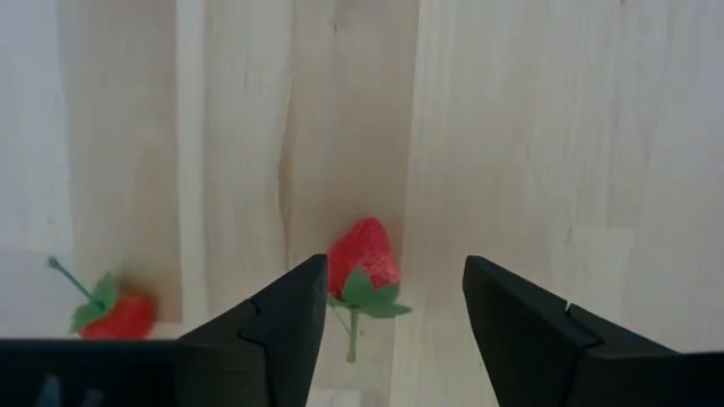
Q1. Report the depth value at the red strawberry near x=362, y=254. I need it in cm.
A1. Roughly 13.6 cm from the viewpoint.

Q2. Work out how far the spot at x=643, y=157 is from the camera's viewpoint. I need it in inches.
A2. Its depth is about 5.6 in.

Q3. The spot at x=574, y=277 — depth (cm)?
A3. The camera is 15.1 cm from the spot at x=574, y=277.

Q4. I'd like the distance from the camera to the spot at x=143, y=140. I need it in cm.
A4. Roughly 15.0 cm from the viewpoint.

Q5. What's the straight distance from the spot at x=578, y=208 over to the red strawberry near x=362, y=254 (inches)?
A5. I'd say 3.5 in.

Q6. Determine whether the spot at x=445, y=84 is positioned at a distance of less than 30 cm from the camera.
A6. Yes.

